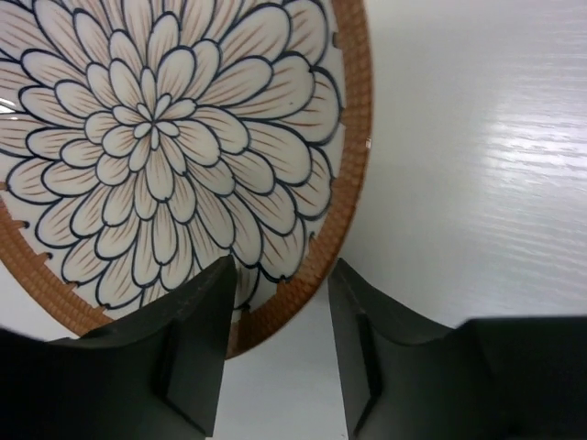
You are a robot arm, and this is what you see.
> What is the true 3D distance from the surface at (112, 212) to the surface at (332, 359) in inches? Roughly is fine. Spell it out.
Five inches.
> Tell me how far into the scene the surface at (92, 108) sits, measured from the camera. (Unit: inches) Roughly is fine. Spell it out.
Seven inches.
> What's the depth of the surface at (168, 100) in this frame in inches? Roughly is fine. Spell it out.
Six inches.
> Quick one: depth of the surface at (112, 212) in inches? Roughly is fine. Spell it out.
Seven inches.
> Please report the distance between the lens and the surface at (39, 46). (Unit: inches) Roughly is fine. Spell it out.
Six inches.
